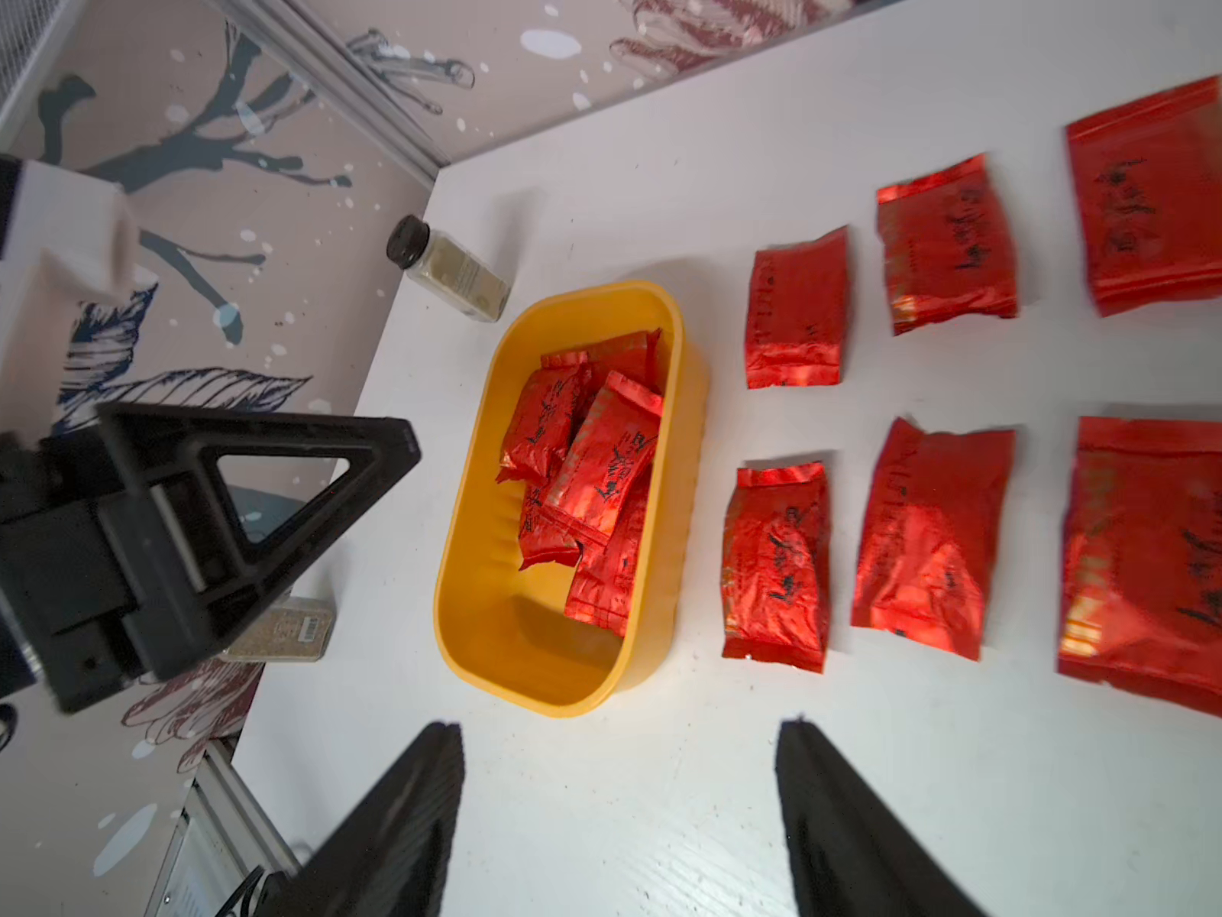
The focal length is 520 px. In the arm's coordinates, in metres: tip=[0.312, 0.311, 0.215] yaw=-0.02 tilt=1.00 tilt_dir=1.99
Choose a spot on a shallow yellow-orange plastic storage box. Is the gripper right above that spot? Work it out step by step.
Shallow yellow-orange plastic storage box: at (554, 663)
Where the gripper would land: (844, 712)
Error right in the image ~ -0.173 m
Error up in the image ~ 0.022 m
Image right, in the arm's axes = (cos(yaw), sin(yaw)) = (cos(-0.02), sin(-0.02)) = (1.000, -0.020)
Image up, in the arm's axes = (-sin(yaw), cos(yaw)) = (0.020, 1.000)
Move = error right * image right + error up * image up = -0.173 * (1.000, -0.020) + 0.022 * (0.020, 1.000) = (-0.173, 0.025) m
New position = tip + move = (0.312, 0.311) + (-0.173, 0.025) = (0.139, 0.336) m
Distance to move = sqrt((-0.173)**2 + 0.025**2) = 0.175 m
Lined up (within 0.02 m)? 0.175 >= 0.02, so no
